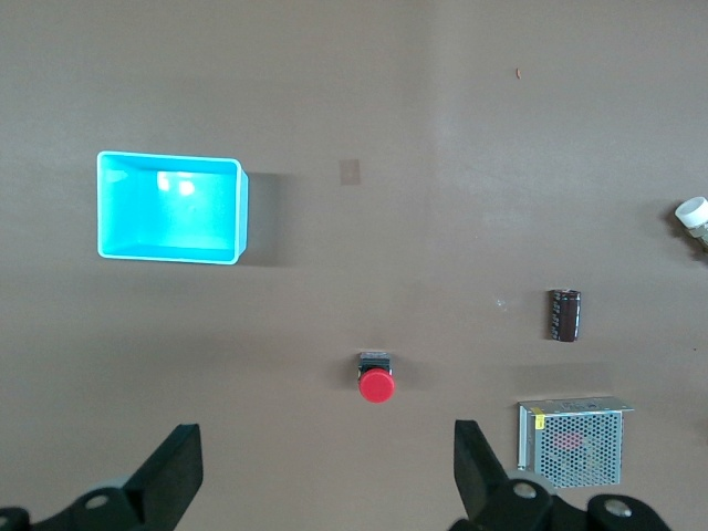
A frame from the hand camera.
Width of the red button please. -> approx. 4 cm
Next, the distance between the cap located at (x=691, y=210) and the blue box located at (x=168, y=207). -> approx. 63 cm
